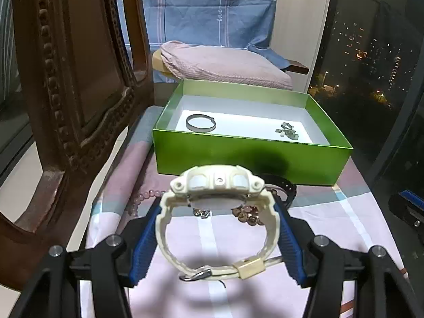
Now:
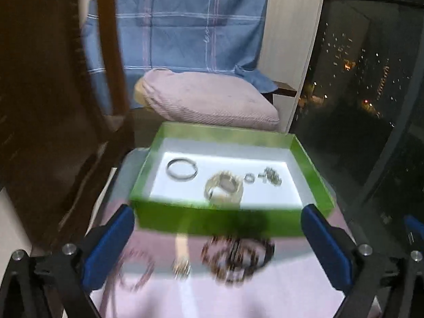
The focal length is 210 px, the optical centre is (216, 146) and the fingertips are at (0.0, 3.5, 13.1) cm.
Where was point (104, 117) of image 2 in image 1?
[129, 67]
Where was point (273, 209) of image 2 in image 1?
[294, 143]
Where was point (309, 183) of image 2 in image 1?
[326, 136]
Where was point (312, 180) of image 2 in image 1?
[330, 134]
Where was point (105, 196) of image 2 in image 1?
[122, 148]
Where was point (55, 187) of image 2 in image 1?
[83, 108]
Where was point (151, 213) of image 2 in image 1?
[172, 150]
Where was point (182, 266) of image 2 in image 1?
[202, 212]
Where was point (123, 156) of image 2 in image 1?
[143, 110]
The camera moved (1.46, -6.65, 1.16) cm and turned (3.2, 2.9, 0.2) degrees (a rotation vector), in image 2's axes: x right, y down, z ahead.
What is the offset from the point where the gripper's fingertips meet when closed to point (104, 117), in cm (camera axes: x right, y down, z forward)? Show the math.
Match in image 1: (129, 67)
Lens distortion: too large to triangulate
Depth ≈ 26.4 cm
Right of the camera ≈ -15.8 cm
Down from the camera ≈ -4.0 cm
From the fingertips = (right, down, depth) - fingertips = (-15.8, -4.0, 26.4) - (0.0, 3.5, 13.1) = (-15.8, -7.5, 13.3) cm
Is that point where the fingertips would close? no
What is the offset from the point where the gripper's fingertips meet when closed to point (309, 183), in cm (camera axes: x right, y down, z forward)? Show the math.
Match in image 1: (326, 136)
Lens distortion: too large to triangulate
Depth ≈ 33.1 cm
Right of the camera ≈ 15.9 cm
Down from the camera ≈ 6.3 cm
From the fingertips = (right, down, depth) - fingertips = (15.9, 6.3, 33.1) - (0.0, 3.5, 13.1) = (15.9, 2.8, 20.0) cm
Is that point where the fingertips would close? no
